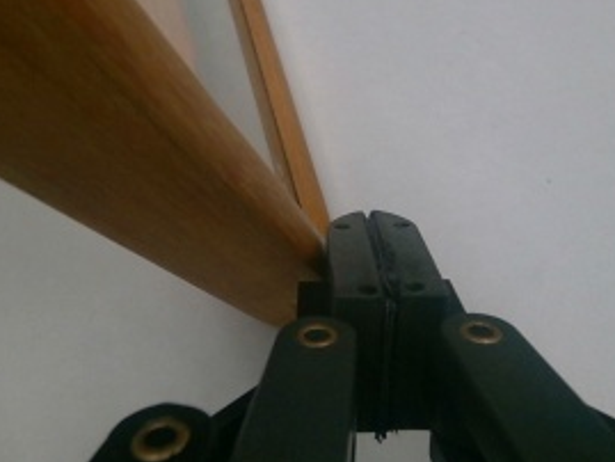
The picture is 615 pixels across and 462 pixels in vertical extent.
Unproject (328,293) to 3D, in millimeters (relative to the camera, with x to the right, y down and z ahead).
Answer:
(3, 10, 81)

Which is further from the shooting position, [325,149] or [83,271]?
[325,149]

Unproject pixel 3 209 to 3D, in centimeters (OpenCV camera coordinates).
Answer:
(-7.8, -0.6, 13.0)

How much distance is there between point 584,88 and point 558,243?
0.251ft

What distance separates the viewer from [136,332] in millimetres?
120

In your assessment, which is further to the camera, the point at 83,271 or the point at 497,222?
the point at 497,222

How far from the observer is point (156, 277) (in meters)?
0.128

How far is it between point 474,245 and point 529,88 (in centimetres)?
7.7

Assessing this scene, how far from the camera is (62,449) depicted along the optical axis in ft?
0.351

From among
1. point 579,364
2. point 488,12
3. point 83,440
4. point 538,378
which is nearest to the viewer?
point 538,378

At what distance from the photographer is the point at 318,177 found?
0.145 m

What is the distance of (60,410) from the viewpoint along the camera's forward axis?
0.110 metres

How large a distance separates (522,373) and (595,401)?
3.50 inches

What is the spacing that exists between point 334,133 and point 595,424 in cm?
12.0

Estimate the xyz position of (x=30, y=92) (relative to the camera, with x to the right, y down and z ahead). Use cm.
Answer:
(-2.4, -1.2, 4.3)

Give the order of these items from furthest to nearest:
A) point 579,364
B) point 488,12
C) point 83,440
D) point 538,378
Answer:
point 488,12
point 579,364
point 83,440
point 538,378

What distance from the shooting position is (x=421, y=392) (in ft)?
0.257

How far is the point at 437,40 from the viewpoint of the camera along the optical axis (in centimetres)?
18.7

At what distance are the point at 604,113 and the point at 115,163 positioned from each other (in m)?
0.191

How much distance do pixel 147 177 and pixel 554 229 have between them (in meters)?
0.137

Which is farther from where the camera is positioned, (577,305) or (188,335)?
(577,305)

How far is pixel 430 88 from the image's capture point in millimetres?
174

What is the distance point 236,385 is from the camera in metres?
0.118
